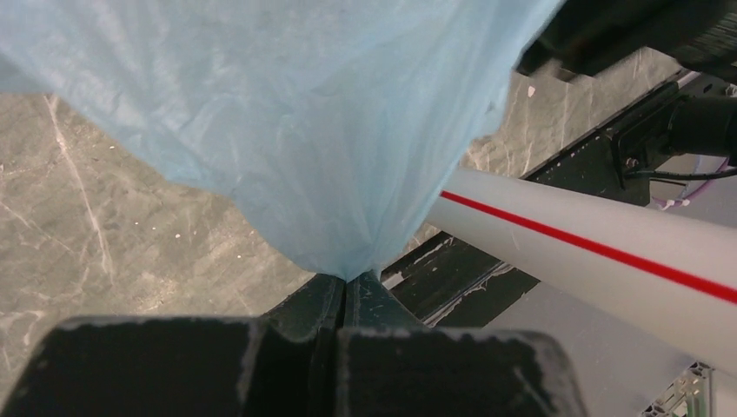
In this picture, how far from the camera is the surface at (51, 213) (cm)? about 22.5 centimeters
Which one is more in the foreground, the surface at (133, 177) or the surface at (615, 212)? the surface at (615, 212)
Tell me the distance between the camera and the surface at (102, 253). In cm, please. about 24.1 centimeters
